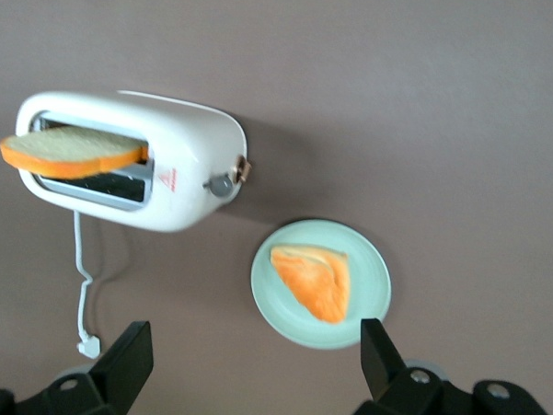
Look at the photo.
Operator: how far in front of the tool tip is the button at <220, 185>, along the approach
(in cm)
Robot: 22.5 cm.
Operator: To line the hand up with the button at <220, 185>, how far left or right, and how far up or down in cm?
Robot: Left by 5.6 cm / up by 3.5 cm.
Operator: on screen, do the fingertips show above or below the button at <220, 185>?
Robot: Below.
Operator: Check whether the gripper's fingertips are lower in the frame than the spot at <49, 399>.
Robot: No.
